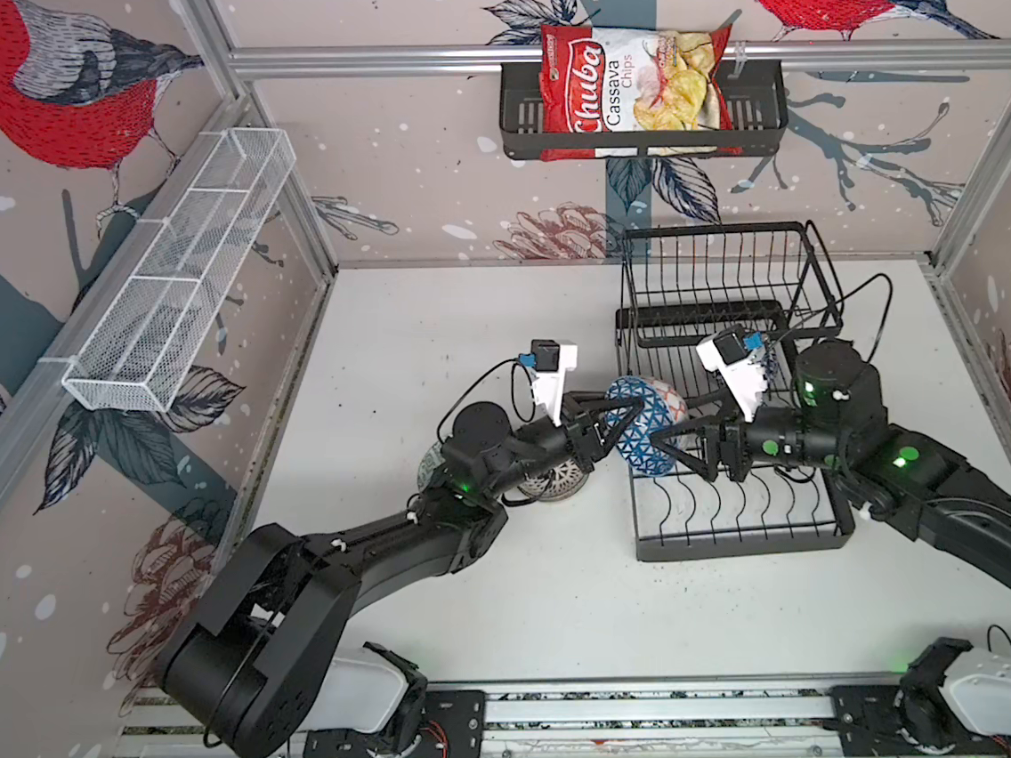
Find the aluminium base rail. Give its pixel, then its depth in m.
(731, 708), 1.329 m
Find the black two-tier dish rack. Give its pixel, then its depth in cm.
(682, 512), 91.5 cm
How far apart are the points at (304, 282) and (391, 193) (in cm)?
25.5
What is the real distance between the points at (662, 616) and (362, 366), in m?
0.626
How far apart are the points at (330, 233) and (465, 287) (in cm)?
27.0
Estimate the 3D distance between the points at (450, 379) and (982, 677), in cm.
80.3
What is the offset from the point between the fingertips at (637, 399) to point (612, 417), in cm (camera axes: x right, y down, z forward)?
-2.9, 2.2, 0.6
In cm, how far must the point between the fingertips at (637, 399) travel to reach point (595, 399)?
4.9
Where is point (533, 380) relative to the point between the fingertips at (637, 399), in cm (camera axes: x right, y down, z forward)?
-11.7, -2.8, -5.3
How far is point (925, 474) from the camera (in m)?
0.550
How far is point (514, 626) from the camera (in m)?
0.834
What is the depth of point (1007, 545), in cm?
49.1
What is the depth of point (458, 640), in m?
0.823
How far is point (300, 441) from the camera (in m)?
1.006
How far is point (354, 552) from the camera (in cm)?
50.3
